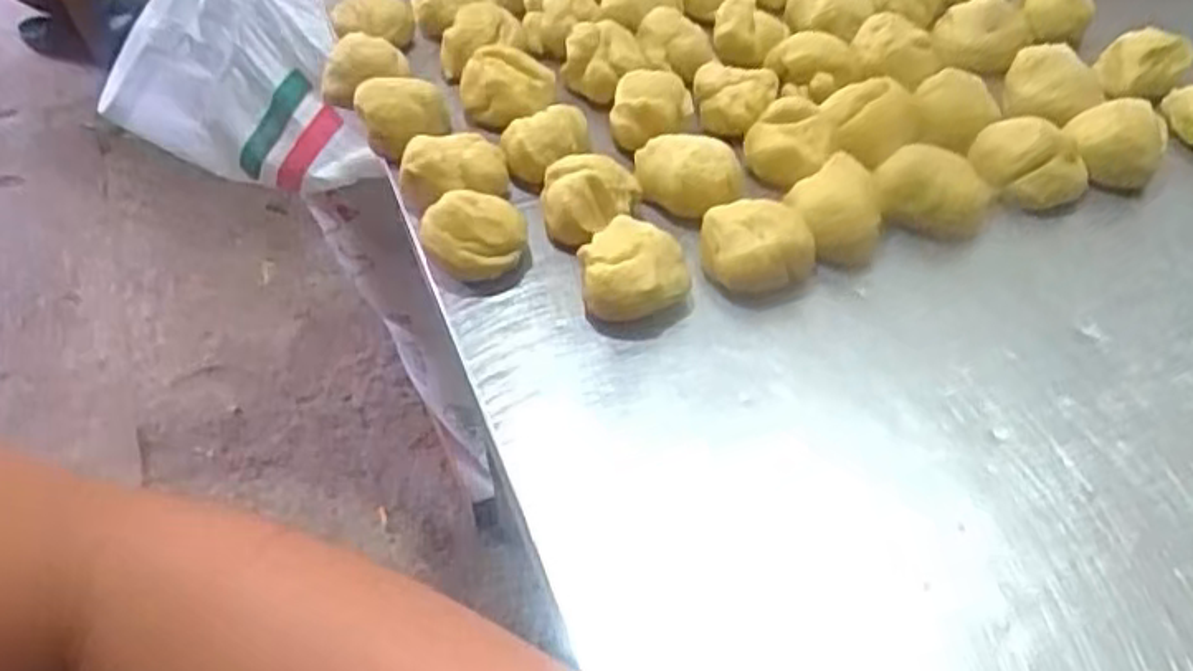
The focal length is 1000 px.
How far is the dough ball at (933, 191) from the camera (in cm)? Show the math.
Endpoints: (878, 191), (993, 192)
Real size ≈ 5.0 cm
Size in pixels = √((993 − 878)² + (192 − 191)²) = 115 px
Depth = focal length × real size ÷ size in pixels = 1000 × 5.0 ÷ 115 = 43.5 cm
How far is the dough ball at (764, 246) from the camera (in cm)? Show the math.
Endpoints: (700, 246), (815, 246)
Real size ≈ 4.8 cm
Size in pixels = 815 − 700 = 115 px
Depth = focal length × real size ÷ size in pixels = 1000 × 4.8 ÷ 115 = 41.7 cm
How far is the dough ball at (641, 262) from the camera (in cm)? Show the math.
Endpoints: (581, 269), (689, 269)
Real size ≈ 4.4 cm
Size in pixels = 689 − 581 = 108 px
Depth = focal length × real size ÷ size in pixels = 1000 × 4.4 ÷ 108 = 40.7 cm
